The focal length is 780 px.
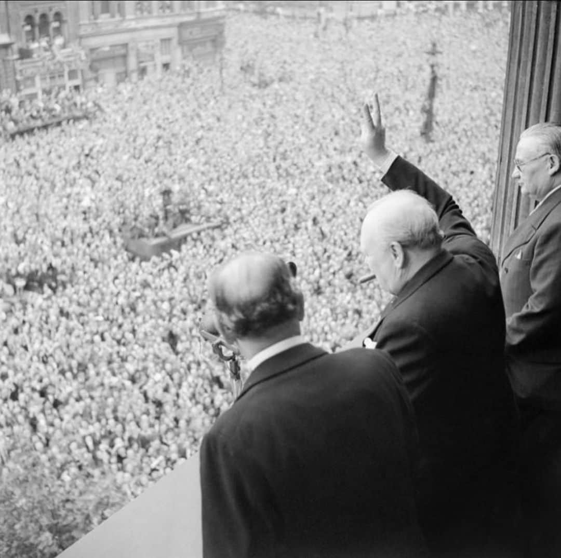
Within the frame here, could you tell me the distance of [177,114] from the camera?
3.74 metres

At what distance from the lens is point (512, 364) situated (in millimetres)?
2320

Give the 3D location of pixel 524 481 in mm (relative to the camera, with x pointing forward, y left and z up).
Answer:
(2359, -737, -614)

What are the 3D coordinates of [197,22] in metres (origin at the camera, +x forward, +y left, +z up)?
(3.70, 0.40, 1.22)

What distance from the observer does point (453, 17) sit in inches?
193

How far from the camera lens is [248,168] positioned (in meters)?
4.08

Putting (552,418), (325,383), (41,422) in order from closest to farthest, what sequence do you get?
(325,383)
(552,418)
(41,422)

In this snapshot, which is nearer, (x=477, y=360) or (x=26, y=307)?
(x=477, y=360)

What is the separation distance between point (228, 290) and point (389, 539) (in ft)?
1.72

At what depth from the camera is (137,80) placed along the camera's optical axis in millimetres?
3457

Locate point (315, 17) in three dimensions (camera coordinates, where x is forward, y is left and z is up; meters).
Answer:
(4.39, -0.19, 1.47)

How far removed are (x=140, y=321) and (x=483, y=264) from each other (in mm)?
1958

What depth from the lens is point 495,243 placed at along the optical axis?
4230 millimetres

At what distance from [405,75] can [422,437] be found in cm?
359

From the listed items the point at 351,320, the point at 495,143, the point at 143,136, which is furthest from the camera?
the point at 495,143

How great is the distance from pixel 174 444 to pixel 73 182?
121cm

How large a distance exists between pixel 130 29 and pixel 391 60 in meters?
1.91

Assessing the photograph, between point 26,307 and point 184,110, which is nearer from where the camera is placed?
point 26,307

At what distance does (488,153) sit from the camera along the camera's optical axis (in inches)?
202

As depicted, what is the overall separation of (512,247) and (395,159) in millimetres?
547

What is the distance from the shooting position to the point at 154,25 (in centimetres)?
343

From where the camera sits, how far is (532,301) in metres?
2.16

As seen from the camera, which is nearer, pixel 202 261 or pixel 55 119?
pixel 55 119
